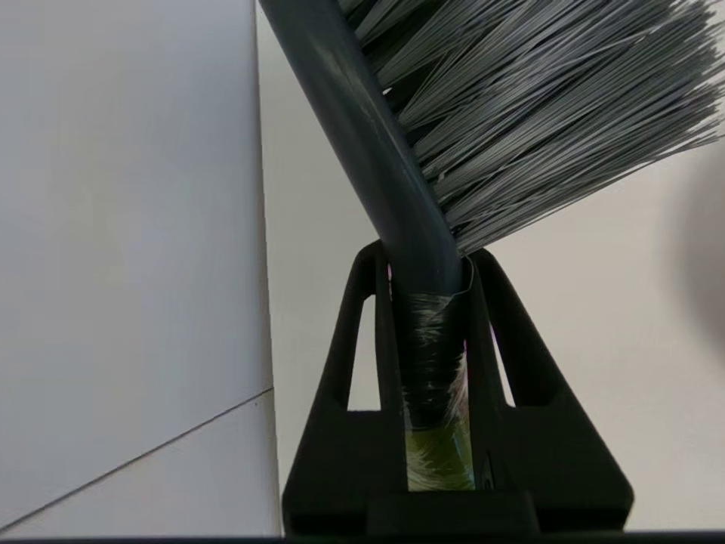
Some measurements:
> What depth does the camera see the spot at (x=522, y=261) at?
253 mm
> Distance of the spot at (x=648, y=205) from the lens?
226 mm
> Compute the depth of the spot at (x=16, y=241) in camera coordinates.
188 mm
